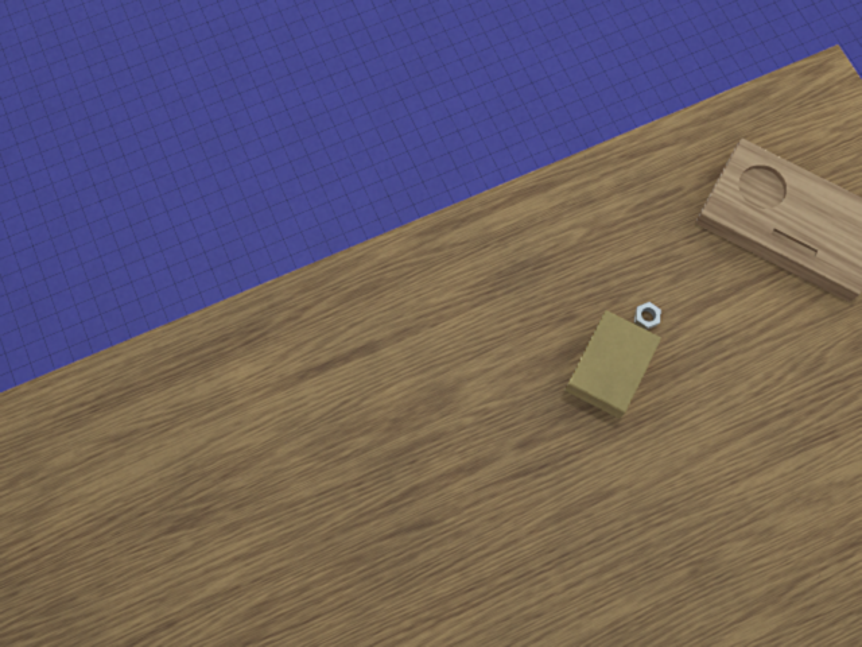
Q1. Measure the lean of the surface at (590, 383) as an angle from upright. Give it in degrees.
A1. 89°

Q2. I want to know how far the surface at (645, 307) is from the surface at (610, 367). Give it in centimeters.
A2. 5.7 centimetres

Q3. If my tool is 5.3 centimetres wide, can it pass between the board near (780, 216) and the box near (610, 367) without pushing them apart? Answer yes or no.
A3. yes

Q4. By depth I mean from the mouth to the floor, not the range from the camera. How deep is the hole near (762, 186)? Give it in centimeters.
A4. 0.6 centimetres

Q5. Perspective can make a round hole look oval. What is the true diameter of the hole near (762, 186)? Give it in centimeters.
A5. 3.5 centimetres

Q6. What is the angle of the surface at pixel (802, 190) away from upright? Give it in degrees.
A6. 90°

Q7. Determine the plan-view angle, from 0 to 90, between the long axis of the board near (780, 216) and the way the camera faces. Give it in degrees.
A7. 62°

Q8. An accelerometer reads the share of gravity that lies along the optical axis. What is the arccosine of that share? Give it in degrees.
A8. 17°

